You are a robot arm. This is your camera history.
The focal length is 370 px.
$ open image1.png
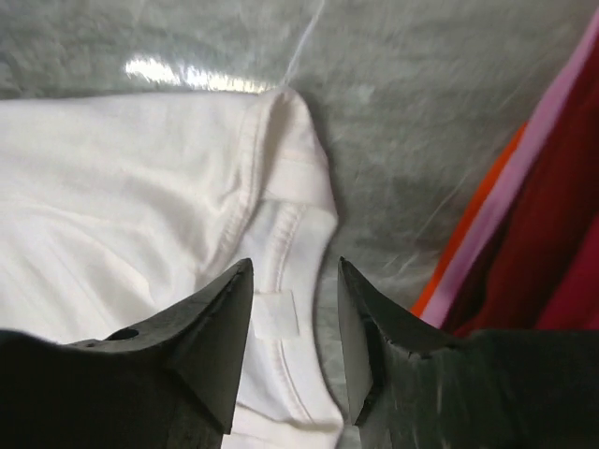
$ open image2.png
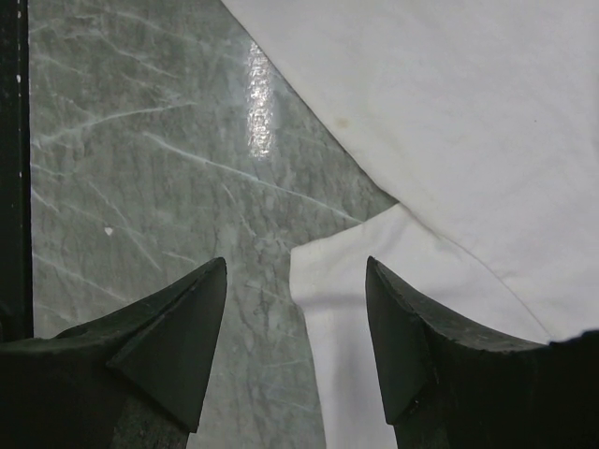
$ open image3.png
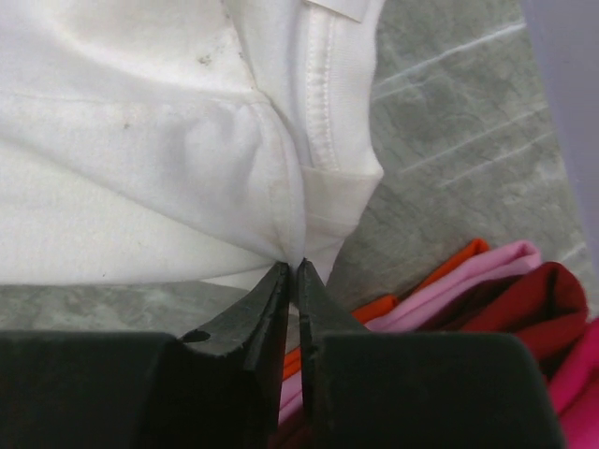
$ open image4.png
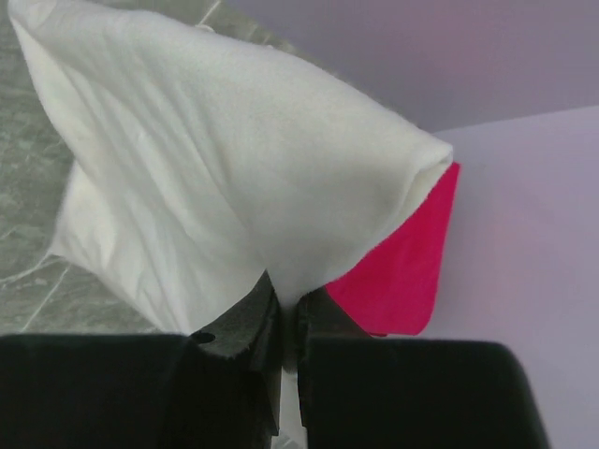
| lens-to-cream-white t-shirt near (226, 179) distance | 6.2 in. |
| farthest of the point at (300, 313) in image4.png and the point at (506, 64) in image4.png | The point at (506, 64) in image4.png. |
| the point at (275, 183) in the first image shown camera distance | 7.0 in. |
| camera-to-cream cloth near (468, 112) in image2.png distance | 9.6 in. |
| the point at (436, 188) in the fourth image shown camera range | 17.7 in. |
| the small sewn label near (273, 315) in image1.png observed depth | 8.0 in. |
